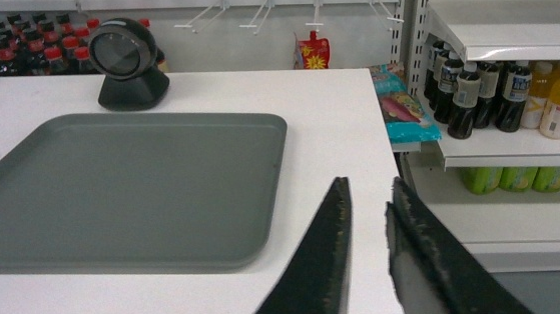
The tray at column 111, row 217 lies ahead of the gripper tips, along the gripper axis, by 22.9 cm.
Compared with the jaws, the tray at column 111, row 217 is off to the left.
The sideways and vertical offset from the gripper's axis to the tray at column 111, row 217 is 24.5 cm left and 25.8 cm down.
